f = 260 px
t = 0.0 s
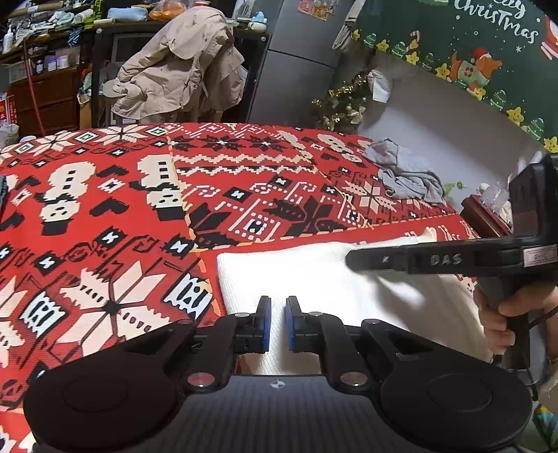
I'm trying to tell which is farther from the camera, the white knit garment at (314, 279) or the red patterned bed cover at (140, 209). The red patterned bed cover.
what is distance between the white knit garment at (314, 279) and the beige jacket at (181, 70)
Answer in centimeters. Approx. 91.3 cm.
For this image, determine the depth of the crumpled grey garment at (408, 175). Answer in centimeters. Approx. 44.7 cm.
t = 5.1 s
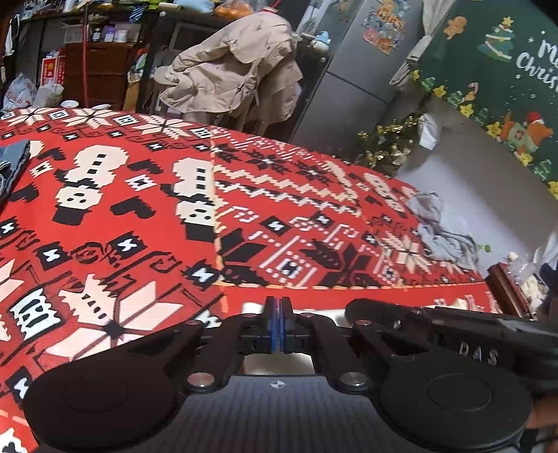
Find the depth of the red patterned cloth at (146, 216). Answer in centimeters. Approx. 21.6 cm.
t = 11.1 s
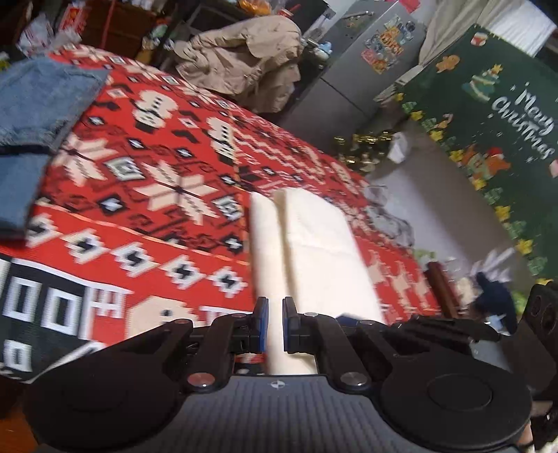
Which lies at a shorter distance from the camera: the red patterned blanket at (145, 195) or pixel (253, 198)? The red patterned blanket at (145, 195).
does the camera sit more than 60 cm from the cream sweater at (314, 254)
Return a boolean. False
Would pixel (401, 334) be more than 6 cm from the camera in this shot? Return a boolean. True
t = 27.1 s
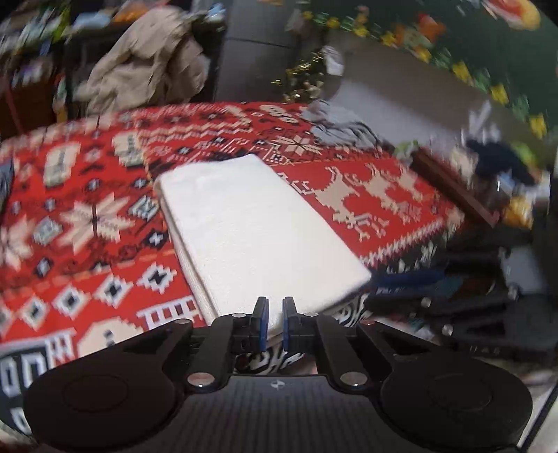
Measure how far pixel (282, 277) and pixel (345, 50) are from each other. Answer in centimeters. Approx. 149.2 cm.
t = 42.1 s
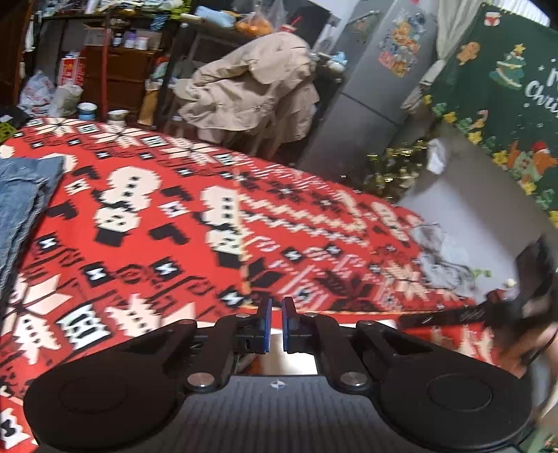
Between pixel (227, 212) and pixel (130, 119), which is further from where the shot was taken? Pixel (130, 119).
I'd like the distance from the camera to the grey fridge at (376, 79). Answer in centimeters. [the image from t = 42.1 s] Approx. 122.2 cm.
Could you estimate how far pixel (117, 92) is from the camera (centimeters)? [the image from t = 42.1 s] Approx. 116.2 cm.
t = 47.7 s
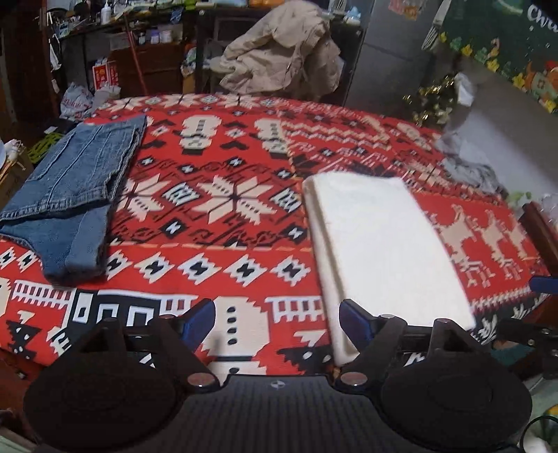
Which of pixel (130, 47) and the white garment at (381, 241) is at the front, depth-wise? The white garment at (381, 241).
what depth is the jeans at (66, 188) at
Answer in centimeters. Approx. 22.7 cm.
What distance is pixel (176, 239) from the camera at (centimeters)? Approx. 24.5 cm.
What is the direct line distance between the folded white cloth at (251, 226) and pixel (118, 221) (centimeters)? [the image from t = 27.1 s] Approx. 15.4 cm.
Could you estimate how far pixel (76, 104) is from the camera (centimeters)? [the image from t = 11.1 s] Approx. 18.7 cm.
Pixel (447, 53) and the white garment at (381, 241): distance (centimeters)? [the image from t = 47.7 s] Approx. 161.2 cm.
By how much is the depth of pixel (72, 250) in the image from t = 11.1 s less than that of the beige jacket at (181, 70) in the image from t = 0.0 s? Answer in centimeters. 57.9 cm.
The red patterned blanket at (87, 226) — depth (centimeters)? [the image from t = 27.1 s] Approx. 22.7 cm.
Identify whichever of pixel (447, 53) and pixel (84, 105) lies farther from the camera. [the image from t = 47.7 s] Pixel (84, 105).
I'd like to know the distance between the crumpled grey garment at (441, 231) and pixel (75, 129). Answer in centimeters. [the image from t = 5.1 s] Approx. 62.6 cm.
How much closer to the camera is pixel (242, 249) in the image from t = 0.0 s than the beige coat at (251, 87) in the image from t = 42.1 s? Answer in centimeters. 58.8 cm.
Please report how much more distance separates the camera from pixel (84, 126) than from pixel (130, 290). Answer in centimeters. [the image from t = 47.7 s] Approx. 11.4 cm.
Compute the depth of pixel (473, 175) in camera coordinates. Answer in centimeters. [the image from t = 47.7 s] Approx. 43.6 cm.
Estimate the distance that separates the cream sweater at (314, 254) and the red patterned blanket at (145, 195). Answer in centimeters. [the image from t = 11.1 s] Approx. 18.0 cm.
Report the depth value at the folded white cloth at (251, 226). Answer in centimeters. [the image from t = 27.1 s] Approx. 22.3 cm.
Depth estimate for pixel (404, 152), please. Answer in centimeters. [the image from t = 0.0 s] Approx. 46.6 cm.
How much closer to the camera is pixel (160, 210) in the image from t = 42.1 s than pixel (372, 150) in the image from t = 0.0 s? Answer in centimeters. 23.7 cm.
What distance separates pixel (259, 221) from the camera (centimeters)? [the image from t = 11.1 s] Approx. 27.9 cm.
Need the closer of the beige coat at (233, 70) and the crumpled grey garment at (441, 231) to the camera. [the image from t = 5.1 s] The crumpled grey garment.
